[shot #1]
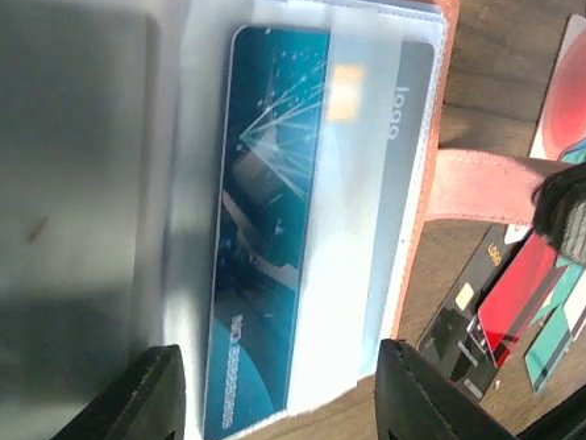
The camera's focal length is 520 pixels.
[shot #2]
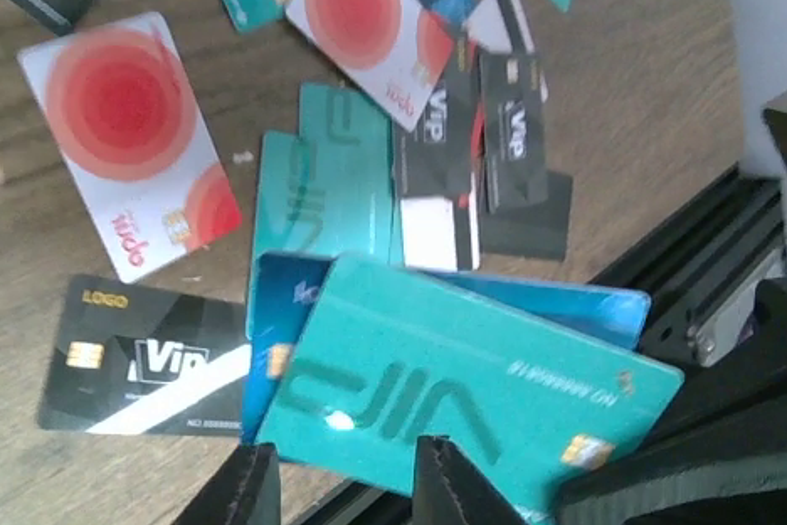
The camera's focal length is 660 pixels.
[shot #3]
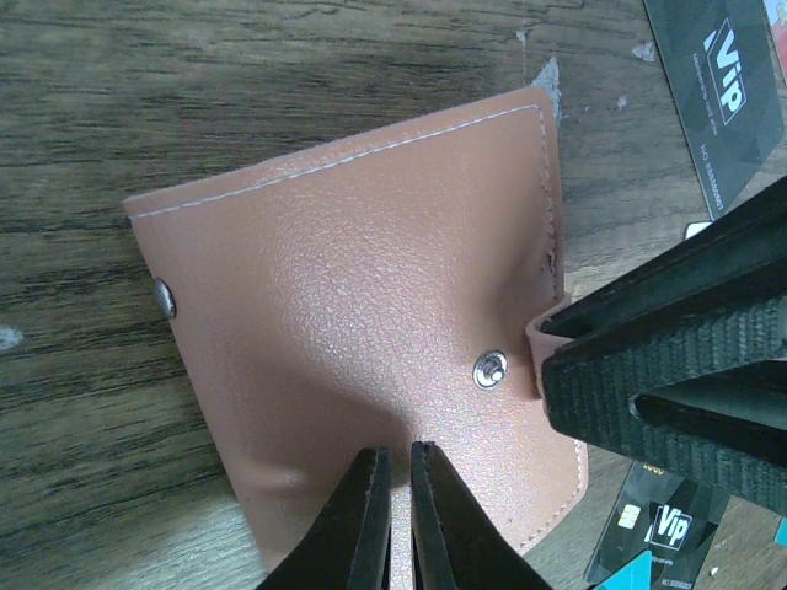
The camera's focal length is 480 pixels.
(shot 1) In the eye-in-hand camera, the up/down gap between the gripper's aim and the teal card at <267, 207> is 2.7 centimeters up.
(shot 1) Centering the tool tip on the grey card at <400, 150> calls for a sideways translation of 2.8 centimeters right.
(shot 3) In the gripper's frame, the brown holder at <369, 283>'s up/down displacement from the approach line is 3.9 centimeters up.
